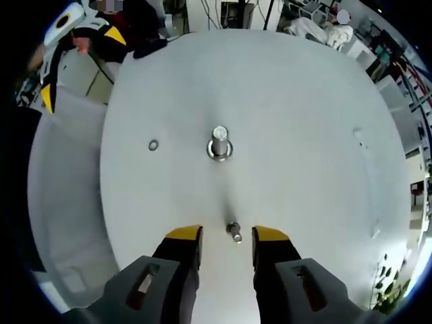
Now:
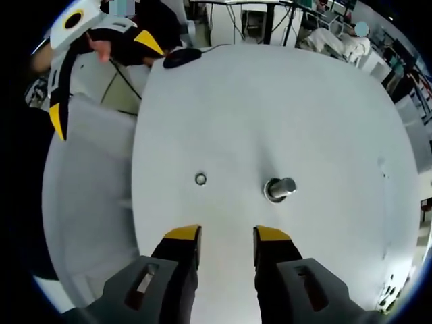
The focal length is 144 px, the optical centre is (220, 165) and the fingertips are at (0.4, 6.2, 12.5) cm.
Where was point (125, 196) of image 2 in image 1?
[96, 184]
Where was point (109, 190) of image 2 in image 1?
[83, 179]
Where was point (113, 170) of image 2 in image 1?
[86, 155]
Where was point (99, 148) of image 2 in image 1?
[75, 135]
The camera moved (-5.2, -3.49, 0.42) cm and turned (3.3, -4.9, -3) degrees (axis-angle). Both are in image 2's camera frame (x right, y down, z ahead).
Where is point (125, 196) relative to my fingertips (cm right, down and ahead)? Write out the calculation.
Same point in image 1: (96, 184)
Lens distortion: too large to triangulate
Depth ≈ 21.9 cm
Right of the camera ≈ -17.7 cm
Down from the camera ≈ 5.7 cm
From the fingertips = (right, down, depth) − fingertips = (-17.7, 5.7, 21.9) − (0.4, 6.2, 12.5) = (-18.1, -0.5, 9.4) cm
Between the fingers? no
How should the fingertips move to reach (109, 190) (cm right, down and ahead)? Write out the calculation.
Same point in image 1: (83, 179)
Lens distortion: too large to triangulate
Depth ≈ 20.3 cm
Right of the camera ≈ -20.6 cm
Down from the camera ≈ 4.7 cm
From the fingertips = (right, down, depth) − fingertips = (-20.6, 4.7, 20.3) − (0.4, 6.2, 12.5) = (-21.0, -1.5, 7.8) cm
Between the fingers? no
